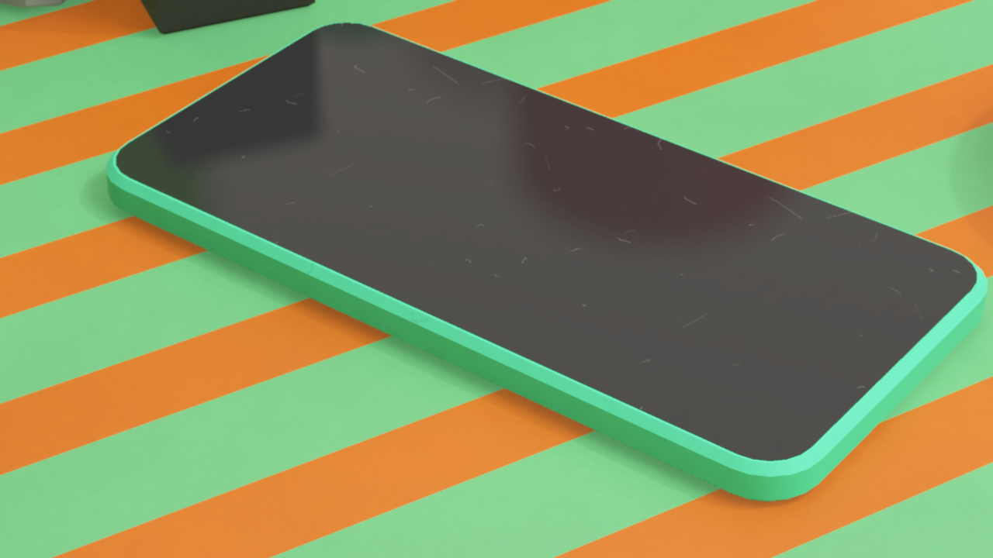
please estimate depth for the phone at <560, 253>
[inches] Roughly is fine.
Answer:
approx. 17 in
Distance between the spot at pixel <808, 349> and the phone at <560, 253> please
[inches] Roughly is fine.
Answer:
approx. 2 in
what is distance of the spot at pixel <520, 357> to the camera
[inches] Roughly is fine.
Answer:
approx. 16 in
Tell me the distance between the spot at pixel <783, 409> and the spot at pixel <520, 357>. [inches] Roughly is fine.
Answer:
approx. 2 in
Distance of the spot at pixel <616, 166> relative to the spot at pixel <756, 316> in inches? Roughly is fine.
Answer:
approx. 2 in
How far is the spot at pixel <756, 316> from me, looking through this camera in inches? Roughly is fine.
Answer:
approx. 16 in
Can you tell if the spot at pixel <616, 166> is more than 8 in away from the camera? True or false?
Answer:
true
